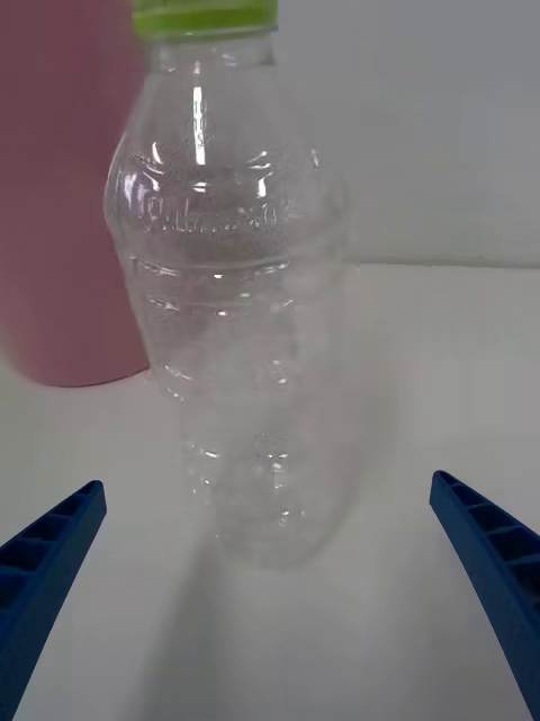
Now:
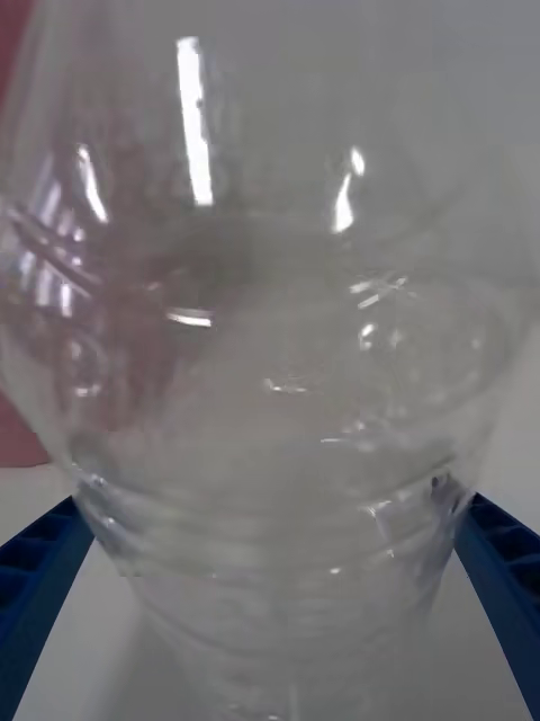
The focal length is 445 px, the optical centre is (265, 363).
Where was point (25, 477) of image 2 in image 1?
[75, 397]
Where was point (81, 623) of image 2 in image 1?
[116, 489]
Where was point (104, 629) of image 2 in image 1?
[132, 493]
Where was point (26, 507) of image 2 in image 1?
[76, 416]
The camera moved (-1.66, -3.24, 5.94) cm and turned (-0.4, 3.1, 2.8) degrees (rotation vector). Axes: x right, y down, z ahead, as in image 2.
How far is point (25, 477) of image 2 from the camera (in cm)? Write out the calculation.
In image 1: (75, 397)
Lens distortion: small
Corrected for the turn = (75, 397) rotated by (0.4, -3.1, -2.8) degrees = (48, 405)
Disparity in y = 405 - 477 = -72 px
Pixels from centre = 405 - 363 = 42 px
Depth = (focal length * move down - pixels from centre * move ahead) / disparity = (445 * (-3.24) - 42 * 5.94) / (-72) = (-1441.8 - 249.48) / (-72) = -1691.28 / (-72) = 23.5 cm
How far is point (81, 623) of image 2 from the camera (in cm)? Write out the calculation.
In image 1: (116, 489)
Lens distortion: small
Corrected for the turn = (116, 489) rotated by (0.4, -3.1, -2.8) degrees = (95, 496)
Disparity in y = 496 - 623 = -127 px
Pixels from centre = 496 - 363 = 133 px
Depth = (focal length * move down - pixels from centre * move ahead) / disparity = (445 * (-3.24) - 133 * 5.94) / (-127) = (-1441.8 - 790.02) / (-127) = -2231.82 / (-127) = 17.6 cm
